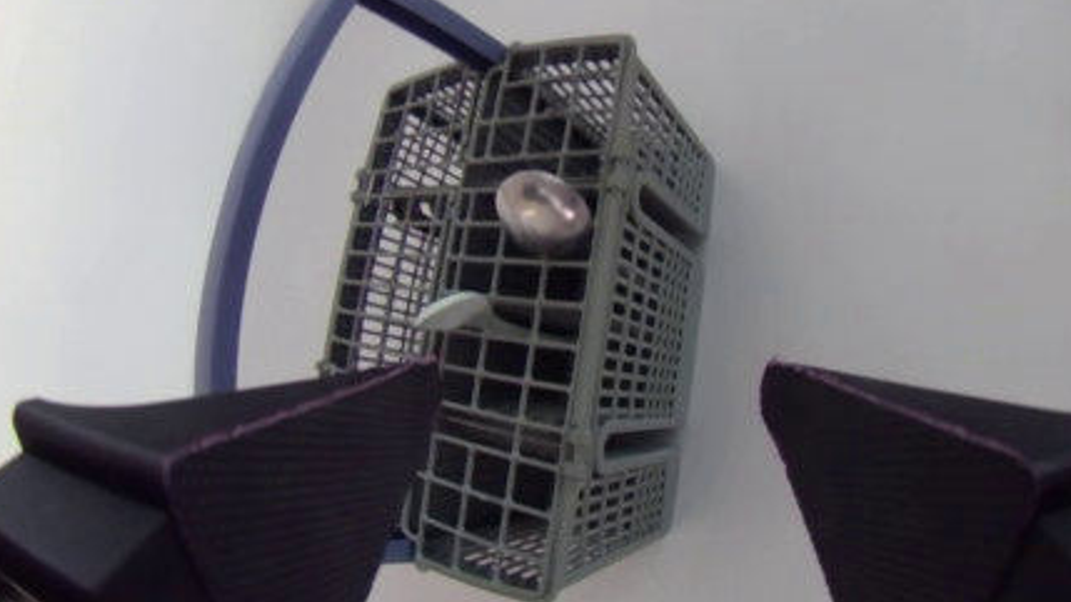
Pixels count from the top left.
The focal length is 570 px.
The estimated depth of the basket at [575, 126] from the camera is 8.7 inches.
The basket at [575, 126] has a width of 7.1 inches.
